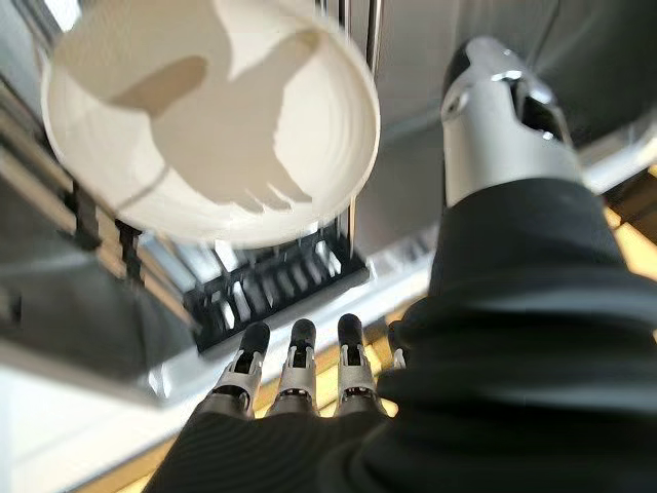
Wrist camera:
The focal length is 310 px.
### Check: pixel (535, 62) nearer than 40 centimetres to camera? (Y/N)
N

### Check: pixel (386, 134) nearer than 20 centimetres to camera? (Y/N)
N

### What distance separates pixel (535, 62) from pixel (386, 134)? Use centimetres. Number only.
29.7

